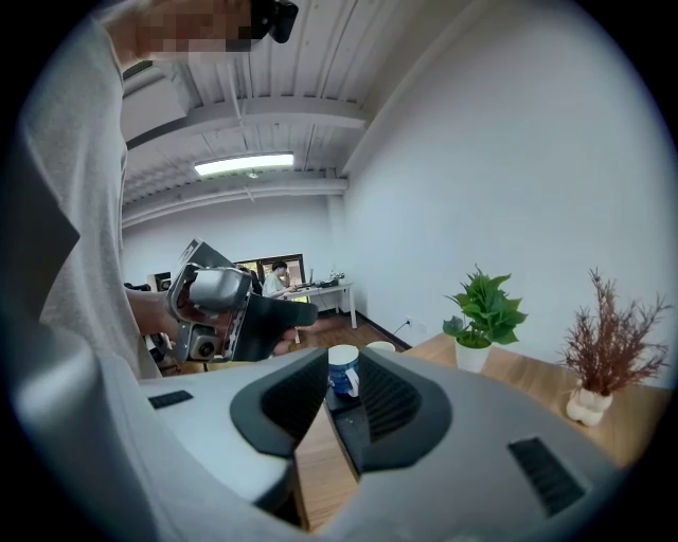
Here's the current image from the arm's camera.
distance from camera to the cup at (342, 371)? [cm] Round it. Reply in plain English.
The range from the camera to the cup at (342, 371) is 27 cm.

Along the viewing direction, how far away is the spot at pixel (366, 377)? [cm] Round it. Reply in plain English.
Looking through the camera, the spot at pixel (366, 377) is about 9 cm away.

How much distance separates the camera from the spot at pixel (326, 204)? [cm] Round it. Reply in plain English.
Seen from the camera, the spot at pixel (326, 204) lies at a depth of 329 cm.

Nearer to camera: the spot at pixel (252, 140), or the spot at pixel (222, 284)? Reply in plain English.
Of the spot at pixel (252, 140) and the spot at pixel (222, 284), the shallower in depth is the spot at pixel (222, 284).

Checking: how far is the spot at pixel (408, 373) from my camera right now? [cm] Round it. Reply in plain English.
The spot at pixel (408, 373) is at a depth of 7 cm.

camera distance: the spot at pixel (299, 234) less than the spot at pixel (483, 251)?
no

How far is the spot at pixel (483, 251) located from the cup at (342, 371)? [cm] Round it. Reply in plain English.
Measured in 3D, the distance from the spot at pixel (483, 251) to the cup at (342, 371) is 111 cm.

